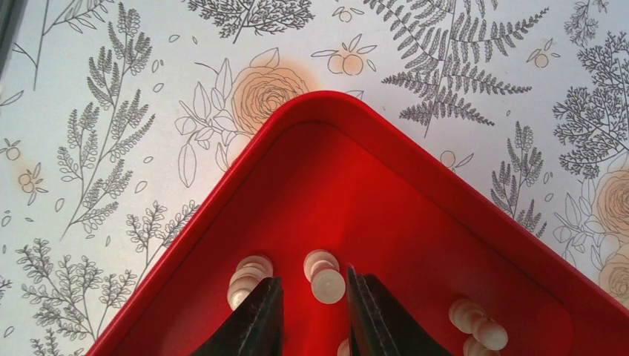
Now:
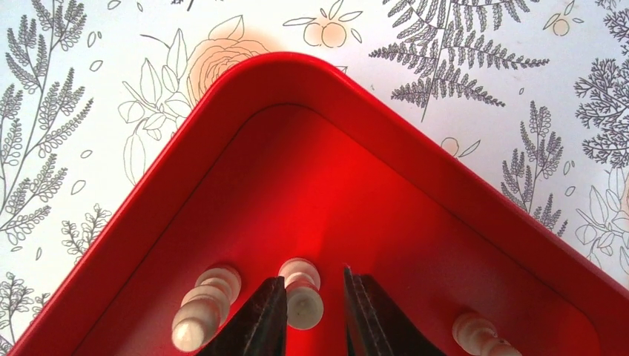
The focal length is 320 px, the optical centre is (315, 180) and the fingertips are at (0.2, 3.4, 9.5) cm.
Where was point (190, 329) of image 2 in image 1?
[243, 296]
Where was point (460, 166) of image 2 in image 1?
[458, 180]
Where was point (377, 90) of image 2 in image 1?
[387, 111]
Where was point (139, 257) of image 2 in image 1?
[192, 245]
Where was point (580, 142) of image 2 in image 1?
[557, 156]
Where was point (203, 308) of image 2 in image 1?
[251, 282]
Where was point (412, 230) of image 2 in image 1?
[416, 228]
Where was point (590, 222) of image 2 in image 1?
[565, 224]
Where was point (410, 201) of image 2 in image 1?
[415, 203]
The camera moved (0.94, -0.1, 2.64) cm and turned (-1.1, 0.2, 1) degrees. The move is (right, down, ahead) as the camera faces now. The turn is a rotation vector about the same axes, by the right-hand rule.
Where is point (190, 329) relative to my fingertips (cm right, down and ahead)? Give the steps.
In image 1: (243, 296)
Lens distortion: small
Without the rotation = (243, 296) rotated by (1.1, -0.2, -1) degrees = (244, 290)
Disparity in x = 244 - 190 = 54 px
Pixels from centre = 244 - 315 = -71 px
Depth = (focal length · move right - pixels from centre · move ahead) / disparity = (320 · 0.94 - (-71) · 2.64) / 54 = (300.8 - (-187.44)) / 54 = 488.24 / 54 = 9.0 cm
Right of the camera = (x - centre x) · depth / focal length = (190 - 315) · 9.0 / 320 = -3.5 cm
Down from the camera = (y - centre y) · depth / focal length = (329 - 180) · 9.0 / 320 = 4.2 cm
From the fingertips = (right, down, depth) - fingertips = (-3.5, 4.2, 9.0) - (0.2, 3.4, 9.5) = (-3.7, 0.8, -0.5) cm
Would the fingertips close on that exact spot? maybe
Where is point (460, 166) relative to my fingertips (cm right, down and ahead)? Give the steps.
In image 1: (458, 180)
Lens distortion: small
Without the rotation = (458, 180) rotated by (1.1, -0.2, -1) degrees = (457, 171)
Disparity in y = 171 - 166 = 5 px, too small to triangulate
Estimated depth ≈ 8.5 cm
Right of the camera = (x - centre x) · depth / focal length = (460 - 315) · 8.5 / 320 = 3.9 cm
Down from the camera = (y - centre y) · depth / focal length = (166 - 180) · 8.5 / 320 = -0.4 cm
From the fingertips = (right, down, depth) - fingertips = (3.9, -0.4, 8.5) - (0.2, 3.4, 9.5) = (3.7, -3.8, -1.0) cm
Would the fingertips close on that exact spot? no
